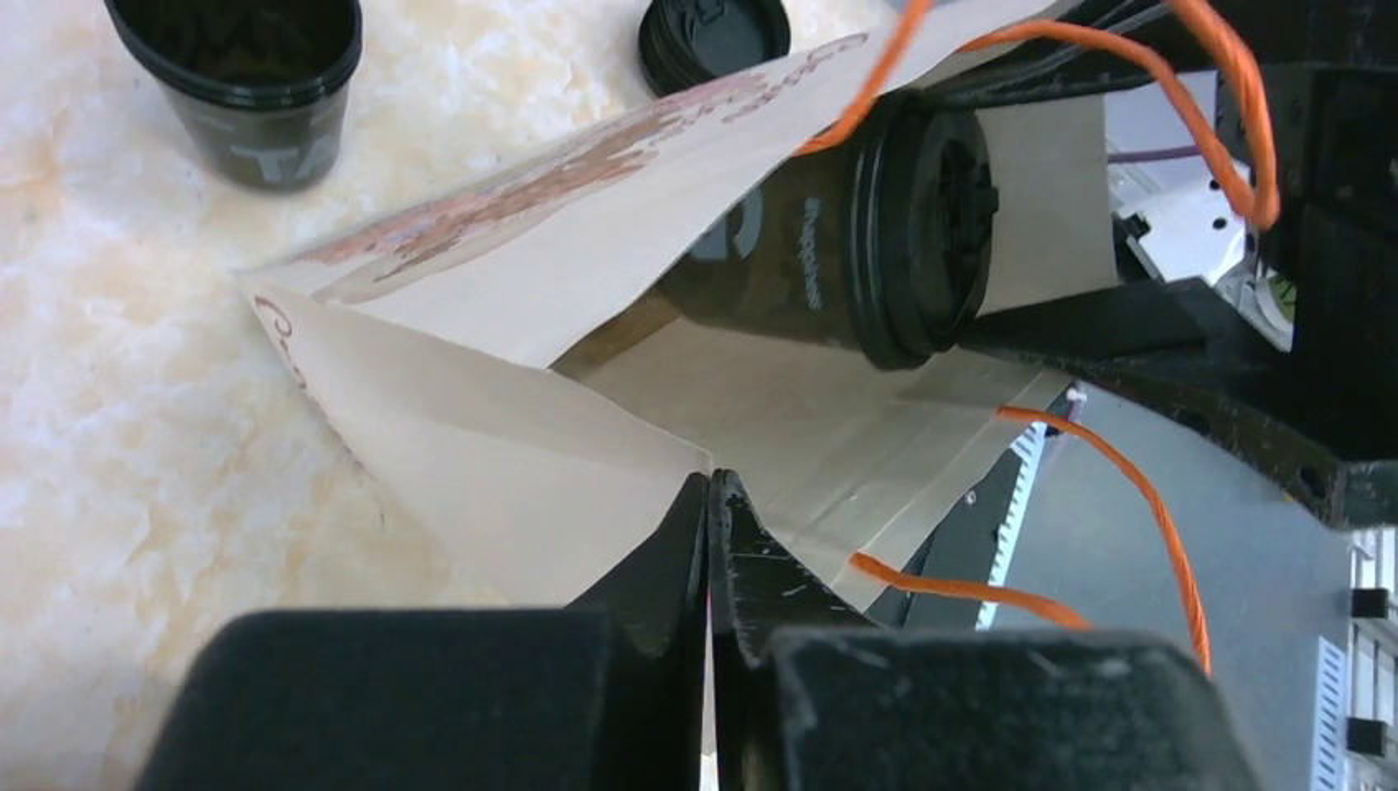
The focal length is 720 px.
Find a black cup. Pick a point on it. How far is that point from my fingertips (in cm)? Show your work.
Where the fingertips would meet: at (710, 488), depth ≈ 14.9 cm
Black cup: at (841, 262), depth ≈ 19.7 cm
Forward = object depth - fingertip depth = 19.7 - 14.9 = 4.8 cm
Right of the fingertips ≈ 3.6 cm
Down from the fingertips ≈ -5.6 cm
Straight-line distance = sqrt(forward^2 + right^2 + down^2) = sqrt(4.8^2 + 3.6^2 + (-5.6)^2) = 8.2 cm
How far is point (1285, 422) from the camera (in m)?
0.161
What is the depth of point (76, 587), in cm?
29.7
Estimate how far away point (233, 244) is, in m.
0.358
